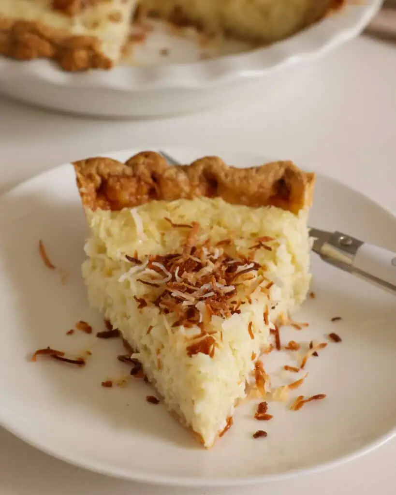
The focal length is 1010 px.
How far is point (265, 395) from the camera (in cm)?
35.0
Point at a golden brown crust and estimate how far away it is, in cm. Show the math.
Position in the image: (190, 183)
Opposite edges: (78, 179), (313, 185)
Apparent size = sqrt((313 - 78)**2 + (185 - 179)**2) = 235 px
Physical size ~ 9.5 cm
Depth = focal length * physical size / apparent size = 1010 * 9.5 / 235 = 40.8 cm
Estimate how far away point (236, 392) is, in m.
0.347
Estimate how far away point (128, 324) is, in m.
0.368
